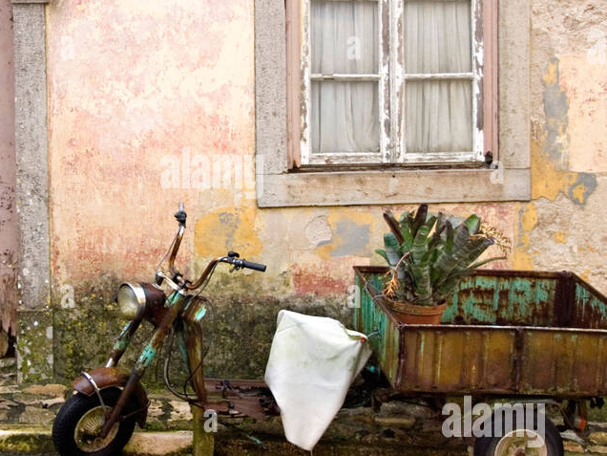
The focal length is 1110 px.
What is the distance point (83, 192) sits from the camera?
7397 millimetres

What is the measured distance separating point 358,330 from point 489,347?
124 centimetres

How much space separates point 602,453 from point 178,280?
110 inches

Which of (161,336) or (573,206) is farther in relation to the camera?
(573,206)

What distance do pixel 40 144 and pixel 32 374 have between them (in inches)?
60.7

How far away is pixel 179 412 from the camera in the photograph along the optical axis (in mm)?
6916

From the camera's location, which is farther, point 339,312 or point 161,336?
point 339,312

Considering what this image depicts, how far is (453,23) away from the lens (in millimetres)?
7688

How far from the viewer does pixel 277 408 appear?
20.0 ft

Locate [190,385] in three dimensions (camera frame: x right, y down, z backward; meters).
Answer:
(-0.72, 1.00, -7.01)

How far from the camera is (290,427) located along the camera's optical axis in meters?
5.97

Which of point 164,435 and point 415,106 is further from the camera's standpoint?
point 415,106

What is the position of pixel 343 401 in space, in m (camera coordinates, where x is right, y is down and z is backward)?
(0.21, 0.92, -5.95)

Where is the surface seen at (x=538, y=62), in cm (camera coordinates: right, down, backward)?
(158, -112, -766)

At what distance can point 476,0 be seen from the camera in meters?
7.66

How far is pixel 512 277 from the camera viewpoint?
679 cm

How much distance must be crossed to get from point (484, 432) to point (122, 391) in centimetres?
195

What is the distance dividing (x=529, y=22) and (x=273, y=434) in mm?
3280

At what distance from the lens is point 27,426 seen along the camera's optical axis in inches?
255

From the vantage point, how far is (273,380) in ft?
20.0

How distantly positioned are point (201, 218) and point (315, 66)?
1292 mm
